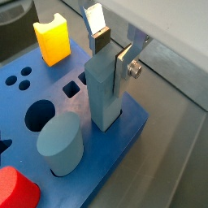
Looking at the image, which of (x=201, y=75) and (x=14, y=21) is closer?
(x=201, y=75)

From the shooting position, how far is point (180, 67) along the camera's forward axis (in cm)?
28.0

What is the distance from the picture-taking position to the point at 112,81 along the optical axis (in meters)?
0.134

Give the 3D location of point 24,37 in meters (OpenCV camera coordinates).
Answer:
(-0.200, -0.131, 0.327)

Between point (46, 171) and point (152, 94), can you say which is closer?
point (46, 171)

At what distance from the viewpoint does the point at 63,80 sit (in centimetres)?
21.8

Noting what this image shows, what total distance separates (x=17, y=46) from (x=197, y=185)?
42.8 cm

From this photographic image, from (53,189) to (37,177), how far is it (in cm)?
2.1

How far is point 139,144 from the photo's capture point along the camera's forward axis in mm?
221

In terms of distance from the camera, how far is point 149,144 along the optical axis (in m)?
0.222

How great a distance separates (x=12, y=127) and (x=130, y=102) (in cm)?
17.2

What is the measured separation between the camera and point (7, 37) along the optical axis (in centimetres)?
29.9

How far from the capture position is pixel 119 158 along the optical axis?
0.570ft

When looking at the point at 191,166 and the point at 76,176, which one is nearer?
the point at 76,176

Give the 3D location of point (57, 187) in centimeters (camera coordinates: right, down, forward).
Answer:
(-4.9, 6.9, 14.1)

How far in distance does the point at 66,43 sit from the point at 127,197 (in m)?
0.218

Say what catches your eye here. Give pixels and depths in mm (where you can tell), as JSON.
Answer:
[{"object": "yellow notched block", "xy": [50, 38], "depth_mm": 208}, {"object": "red cube", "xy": [15, 192], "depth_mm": 96}, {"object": "board", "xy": [123, 154]}, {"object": "pale blue-grey cylinder", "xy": [60, 144], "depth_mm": 111}]

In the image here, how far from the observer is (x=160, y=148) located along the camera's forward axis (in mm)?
219
